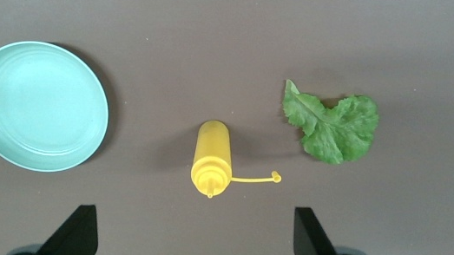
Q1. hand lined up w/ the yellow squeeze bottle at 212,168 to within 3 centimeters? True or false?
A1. false

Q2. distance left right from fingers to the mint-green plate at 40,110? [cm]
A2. I need to move sideways to line up with the mint-green plate at 40,110, and the move is 25.8 centimeters left.

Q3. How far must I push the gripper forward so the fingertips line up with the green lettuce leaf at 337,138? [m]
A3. Along where the gripper points, the separation between its tips and the green lettuce leaf at 337,138 is 0.349 meters.

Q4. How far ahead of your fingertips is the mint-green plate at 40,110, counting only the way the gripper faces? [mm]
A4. The remaining forward travel before the fingers are even with the mint-green plate at 40,110 is 344 millimeters.

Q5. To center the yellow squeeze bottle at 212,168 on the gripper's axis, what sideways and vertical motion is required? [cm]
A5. To center the yellow squeeze bottle at 212,168 on the tool axis, the gripper moves 0.3 centimeters right and 5.1 centimeters down.

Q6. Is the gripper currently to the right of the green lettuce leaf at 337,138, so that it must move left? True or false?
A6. false

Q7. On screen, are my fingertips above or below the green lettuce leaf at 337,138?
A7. The fingertips appear below the green lettuce leaf at 337,138 in the camera image.

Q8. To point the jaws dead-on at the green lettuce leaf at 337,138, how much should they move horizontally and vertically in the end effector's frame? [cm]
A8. In the tool frame, pointing the fingers straight at the green lettuce leaf at 337,138 calls for a shift of 19.4 centimeters right and 5.2 centimeters down.

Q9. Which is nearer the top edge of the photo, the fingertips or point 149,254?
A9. The fingertips are closer to the top edge than point 149,254.

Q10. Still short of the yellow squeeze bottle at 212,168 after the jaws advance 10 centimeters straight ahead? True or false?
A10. true

